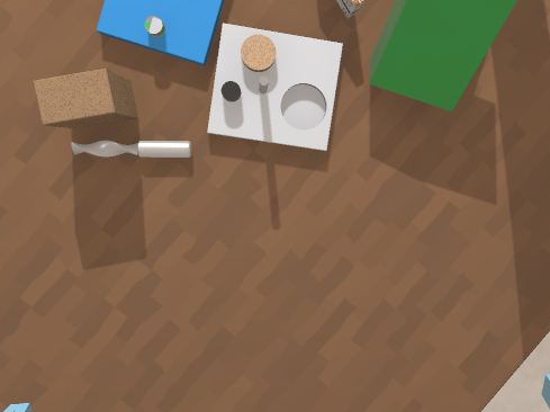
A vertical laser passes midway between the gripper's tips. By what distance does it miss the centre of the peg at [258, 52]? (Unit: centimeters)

12

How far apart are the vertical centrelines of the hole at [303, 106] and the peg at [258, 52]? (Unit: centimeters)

5

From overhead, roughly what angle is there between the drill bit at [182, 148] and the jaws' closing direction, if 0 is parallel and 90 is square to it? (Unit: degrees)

3

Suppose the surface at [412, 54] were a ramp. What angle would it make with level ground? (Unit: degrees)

37

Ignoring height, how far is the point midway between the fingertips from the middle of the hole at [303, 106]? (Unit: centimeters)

9

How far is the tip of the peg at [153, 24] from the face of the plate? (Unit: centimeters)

1

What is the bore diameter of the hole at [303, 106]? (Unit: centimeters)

4

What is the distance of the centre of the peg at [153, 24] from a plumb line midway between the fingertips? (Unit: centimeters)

16

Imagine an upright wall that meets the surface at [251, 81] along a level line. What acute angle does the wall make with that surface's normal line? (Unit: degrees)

0

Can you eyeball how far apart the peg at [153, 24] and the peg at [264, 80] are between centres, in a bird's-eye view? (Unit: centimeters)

9

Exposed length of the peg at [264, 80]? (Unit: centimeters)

6

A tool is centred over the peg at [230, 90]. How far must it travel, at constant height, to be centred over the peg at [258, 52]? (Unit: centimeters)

4

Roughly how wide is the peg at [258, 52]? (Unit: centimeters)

3

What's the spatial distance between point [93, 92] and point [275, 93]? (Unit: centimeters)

13

